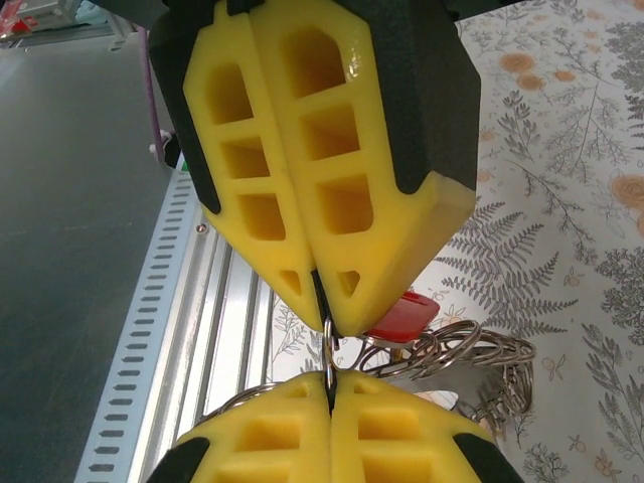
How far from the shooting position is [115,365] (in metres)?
0.32

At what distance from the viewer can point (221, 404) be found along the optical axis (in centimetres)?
29.1

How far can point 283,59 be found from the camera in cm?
6.4

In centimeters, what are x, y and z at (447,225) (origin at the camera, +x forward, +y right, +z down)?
(7.3, 2.3, -0.3)

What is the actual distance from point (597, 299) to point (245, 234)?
0.31m

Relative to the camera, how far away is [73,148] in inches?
19.25

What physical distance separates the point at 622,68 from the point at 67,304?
630 mm

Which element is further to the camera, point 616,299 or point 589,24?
point 589,24

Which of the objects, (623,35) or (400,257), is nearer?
(400,257)

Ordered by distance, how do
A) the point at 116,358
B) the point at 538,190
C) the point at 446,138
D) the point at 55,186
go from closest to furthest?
1. the point at 446,138
2. the point at 116,358
3. the point at 538,190
4. the point at 55,186

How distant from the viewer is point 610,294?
296 mm

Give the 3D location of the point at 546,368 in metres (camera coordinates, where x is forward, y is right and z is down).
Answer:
(0.273, 0.156, 0.090)

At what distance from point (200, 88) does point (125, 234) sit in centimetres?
37.1

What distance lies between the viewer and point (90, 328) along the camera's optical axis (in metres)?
0.34

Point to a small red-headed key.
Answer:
(403, 315)

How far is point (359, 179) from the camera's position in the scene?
2.64 inches

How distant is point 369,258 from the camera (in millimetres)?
70

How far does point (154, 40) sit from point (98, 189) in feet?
1.41
